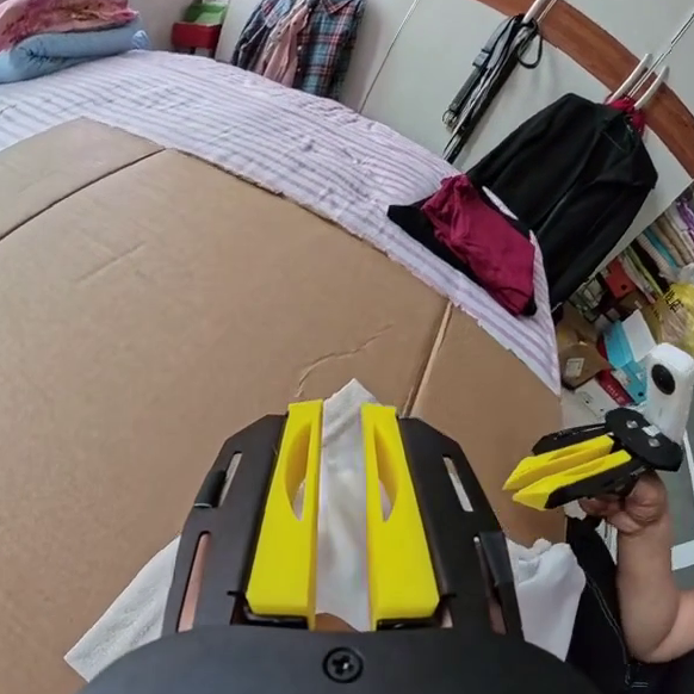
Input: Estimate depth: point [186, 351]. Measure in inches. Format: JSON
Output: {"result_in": 13.6}
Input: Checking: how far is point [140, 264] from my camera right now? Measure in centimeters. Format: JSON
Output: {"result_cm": 39.1}
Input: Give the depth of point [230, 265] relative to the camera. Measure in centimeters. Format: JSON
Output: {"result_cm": 44.5}
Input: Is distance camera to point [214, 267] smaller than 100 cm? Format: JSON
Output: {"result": true}
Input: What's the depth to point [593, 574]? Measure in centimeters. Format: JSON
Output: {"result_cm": 37.1}
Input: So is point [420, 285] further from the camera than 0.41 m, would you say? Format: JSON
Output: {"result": true}
